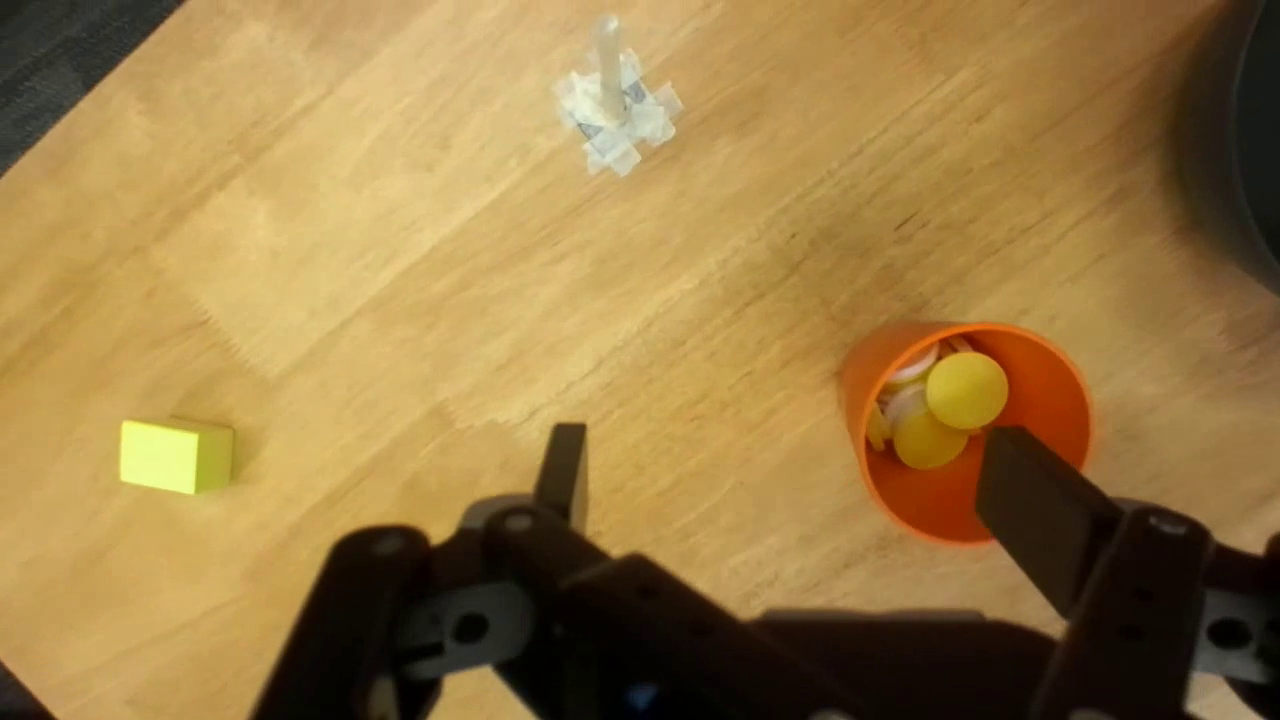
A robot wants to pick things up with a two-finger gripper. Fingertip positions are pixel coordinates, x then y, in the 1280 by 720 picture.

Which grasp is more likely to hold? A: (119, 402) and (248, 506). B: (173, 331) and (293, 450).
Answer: A

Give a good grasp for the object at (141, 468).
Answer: [[118, 423], [265, 464]]

